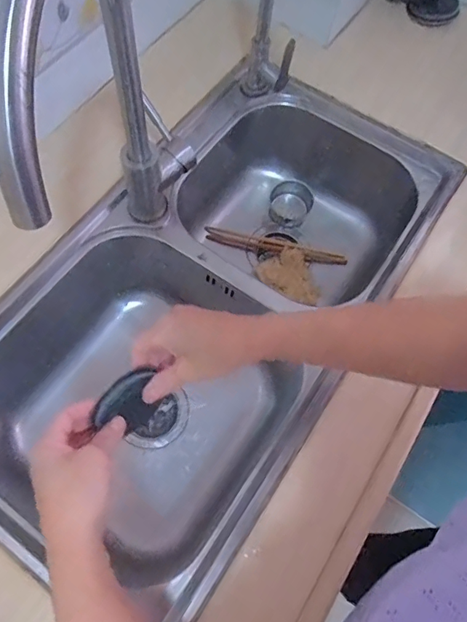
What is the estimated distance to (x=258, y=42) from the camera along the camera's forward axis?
62.6cm

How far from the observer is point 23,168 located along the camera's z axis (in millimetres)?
250

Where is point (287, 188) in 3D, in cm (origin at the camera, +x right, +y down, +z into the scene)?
(9.0, -20.8, 78.5)

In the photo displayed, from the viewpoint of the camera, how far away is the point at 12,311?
1.852 feet

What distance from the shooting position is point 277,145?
2.459 ft

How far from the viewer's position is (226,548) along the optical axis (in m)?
0.438

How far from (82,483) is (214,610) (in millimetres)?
168

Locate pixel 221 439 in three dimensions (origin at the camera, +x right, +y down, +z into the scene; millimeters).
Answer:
(-18, 182, 655)

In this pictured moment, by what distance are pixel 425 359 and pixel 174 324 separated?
21.1 cm

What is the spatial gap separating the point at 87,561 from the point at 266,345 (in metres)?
0.214

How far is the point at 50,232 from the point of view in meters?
0.585

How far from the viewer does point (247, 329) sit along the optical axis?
404 millimetres

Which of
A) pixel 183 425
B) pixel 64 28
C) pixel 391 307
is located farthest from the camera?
pixel 183 425

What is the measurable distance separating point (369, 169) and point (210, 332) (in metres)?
0.441

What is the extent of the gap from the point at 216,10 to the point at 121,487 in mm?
743

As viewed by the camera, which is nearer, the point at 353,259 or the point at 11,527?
the point at 11,527

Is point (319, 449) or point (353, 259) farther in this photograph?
point (353, 259)

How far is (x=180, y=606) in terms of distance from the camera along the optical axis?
40.1 cm

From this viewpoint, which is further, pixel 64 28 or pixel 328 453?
pixel 64 28

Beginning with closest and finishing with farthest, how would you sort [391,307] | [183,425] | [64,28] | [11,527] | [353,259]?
[391,307]
[11,527]
[64,28]
[183,425]
[353,259]

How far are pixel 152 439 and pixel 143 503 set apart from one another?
0.084 meters

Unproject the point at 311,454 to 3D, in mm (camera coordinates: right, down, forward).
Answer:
(77, 144, 469)

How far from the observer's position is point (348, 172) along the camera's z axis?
2.386 ft
